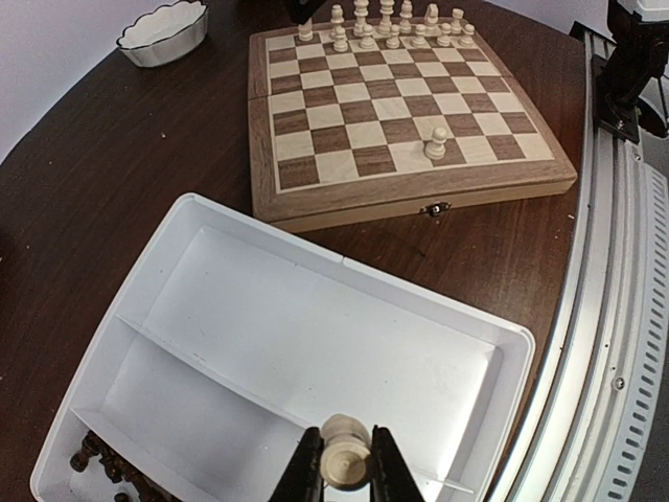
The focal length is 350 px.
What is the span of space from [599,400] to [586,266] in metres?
0.115

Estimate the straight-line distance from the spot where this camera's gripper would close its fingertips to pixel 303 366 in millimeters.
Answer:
139

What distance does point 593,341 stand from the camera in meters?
0.230

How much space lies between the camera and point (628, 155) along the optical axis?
1.018 feet

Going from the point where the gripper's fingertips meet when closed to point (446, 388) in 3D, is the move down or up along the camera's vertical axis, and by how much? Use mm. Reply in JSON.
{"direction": "down", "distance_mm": 32}

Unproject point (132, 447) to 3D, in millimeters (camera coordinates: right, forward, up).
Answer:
(-148, 192, -129)

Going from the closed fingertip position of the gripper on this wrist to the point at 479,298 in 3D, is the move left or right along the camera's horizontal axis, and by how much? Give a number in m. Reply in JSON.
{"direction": "right", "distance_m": 0.100}

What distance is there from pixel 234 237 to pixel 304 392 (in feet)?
0.428

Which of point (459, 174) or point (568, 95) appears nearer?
point (459, 174)

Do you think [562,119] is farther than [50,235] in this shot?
Yes

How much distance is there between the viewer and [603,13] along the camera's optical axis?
40.3 centimetres

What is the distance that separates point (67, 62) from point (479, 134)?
617 millimetres

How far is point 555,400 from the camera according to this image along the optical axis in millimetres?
213

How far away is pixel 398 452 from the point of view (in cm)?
7.8

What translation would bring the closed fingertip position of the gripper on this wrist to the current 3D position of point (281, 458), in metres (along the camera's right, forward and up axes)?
(-0.042, 0.110, -0.075)

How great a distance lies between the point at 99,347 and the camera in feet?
0.656

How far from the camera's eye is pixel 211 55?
0.391 m

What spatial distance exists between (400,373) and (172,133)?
32.4 cm

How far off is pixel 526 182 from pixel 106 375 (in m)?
0.369

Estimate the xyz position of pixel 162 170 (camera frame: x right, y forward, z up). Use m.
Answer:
(-0.179, 0.308, 0.090)

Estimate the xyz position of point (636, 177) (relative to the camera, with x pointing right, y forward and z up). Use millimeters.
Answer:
(332, 297, 96)

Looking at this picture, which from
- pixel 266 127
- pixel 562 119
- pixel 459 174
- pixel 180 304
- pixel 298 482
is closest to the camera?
pixel 298 482

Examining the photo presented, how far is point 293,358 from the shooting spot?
23.1 cm

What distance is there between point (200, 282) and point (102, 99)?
1.141ft

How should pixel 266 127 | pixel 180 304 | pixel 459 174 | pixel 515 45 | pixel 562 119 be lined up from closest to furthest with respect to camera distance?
pixel 180 304, pixel 459 174, pixel 266 127, pixel 562 119, pixel 515 45

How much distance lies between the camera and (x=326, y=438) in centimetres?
8.5

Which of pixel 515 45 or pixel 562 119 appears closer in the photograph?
pixel 562 119
